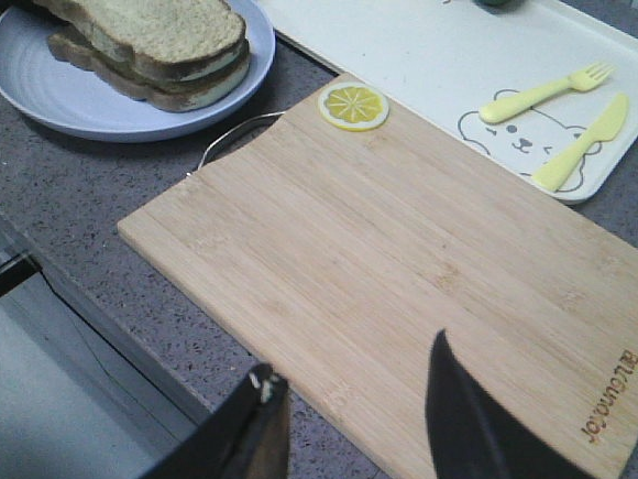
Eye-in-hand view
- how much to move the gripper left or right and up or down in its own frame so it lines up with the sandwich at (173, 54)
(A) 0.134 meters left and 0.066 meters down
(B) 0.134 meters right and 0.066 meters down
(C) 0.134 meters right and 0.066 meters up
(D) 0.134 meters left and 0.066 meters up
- (D)
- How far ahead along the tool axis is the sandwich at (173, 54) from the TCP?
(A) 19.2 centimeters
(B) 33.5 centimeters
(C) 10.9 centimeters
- (B)
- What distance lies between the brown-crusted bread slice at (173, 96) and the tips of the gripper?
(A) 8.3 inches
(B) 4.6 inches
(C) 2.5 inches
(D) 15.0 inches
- (D)
